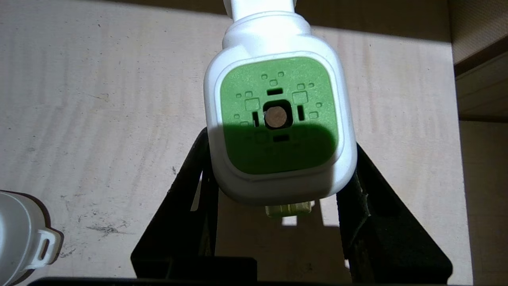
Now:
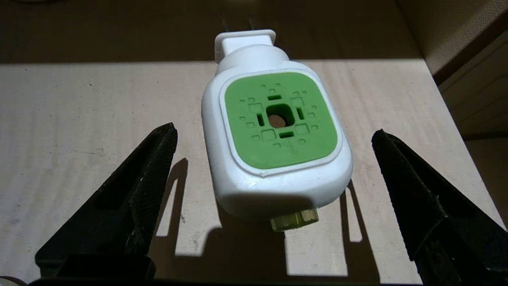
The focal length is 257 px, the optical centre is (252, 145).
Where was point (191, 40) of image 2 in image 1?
out of view
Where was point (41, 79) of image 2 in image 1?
[51, 12]
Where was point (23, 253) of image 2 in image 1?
[39, 177]
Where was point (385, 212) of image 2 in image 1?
hidden
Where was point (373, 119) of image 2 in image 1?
[374, 104]
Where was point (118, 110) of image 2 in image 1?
[124, 57]
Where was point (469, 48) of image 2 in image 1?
[500, 44]
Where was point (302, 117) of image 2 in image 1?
moved
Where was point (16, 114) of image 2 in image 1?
[28, 48]
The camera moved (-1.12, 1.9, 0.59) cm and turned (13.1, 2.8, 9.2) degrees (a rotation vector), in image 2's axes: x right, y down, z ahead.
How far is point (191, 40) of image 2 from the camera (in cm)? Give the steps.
Same point in image 1: out of view, so can't triangulate
Estimated depth ≈ 20.7 cm
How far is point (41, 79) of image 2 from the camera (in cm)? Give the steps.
Same point in image 1: (51, 12)
Lens distortion: small
With the camera's turn undone = (51, 12) rotated by (-13.1, -2.8, -9.2) degrees = (32, 108)
Parallax in y = 108 - 79 = 29 px
Pixels from centre = 108 - 145 = -37 px
Depth = (focal length · move down - pixels from centre · move ahead) / parallax = (257 · 1.9 - (-37) · 0.59) / 29 = (488.3 - (-21.83)) / 29 = 510.13 / 29 = 17.6 cm
